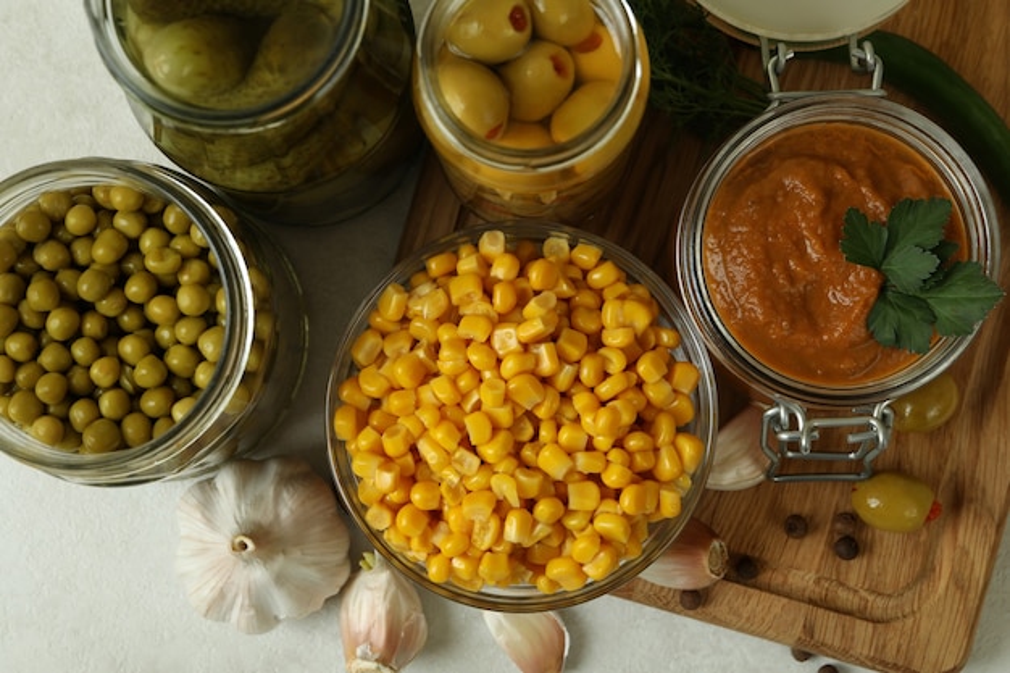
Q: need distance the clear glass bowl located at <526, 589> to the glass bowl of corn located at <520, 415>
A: Approx. 6.0 cm.
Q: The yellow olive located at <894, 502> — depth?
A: Approx. 50.4 cm.
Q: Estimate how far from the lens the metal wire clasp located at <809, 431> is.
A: Approx. 48.5 cm.
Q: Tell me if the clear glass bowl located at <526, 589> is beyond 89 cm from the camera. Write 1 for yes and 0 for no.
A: 0
